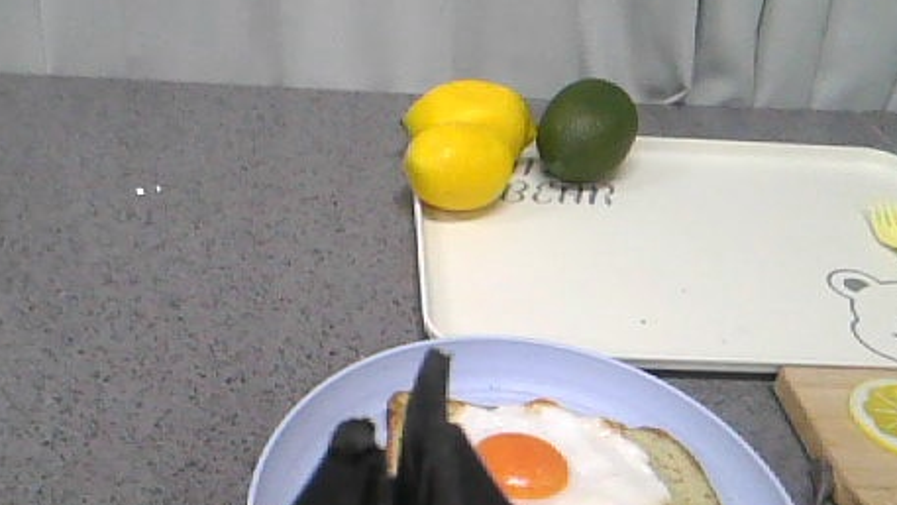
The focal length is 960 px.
How far from the camera would you say the tray at (725, 254) is? 61.6 cm.
Which sits further from the lens, the fried egg at (580, 482) or the green fruit at (589, 126)? The green fruit.
How wide is the green fruit at (589, 126) from the gripper's point of view? 6.7 cm.
